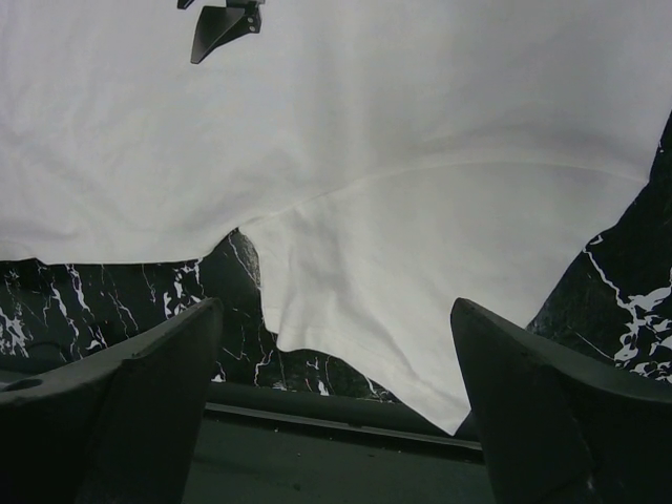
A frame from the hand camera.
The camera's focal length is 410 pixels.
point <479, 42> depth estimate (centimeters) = 21
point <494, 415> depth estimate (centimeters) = 11
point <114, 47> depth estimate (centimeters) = 28
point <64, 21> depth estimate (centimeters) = 29
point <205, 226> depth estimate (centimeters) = 30
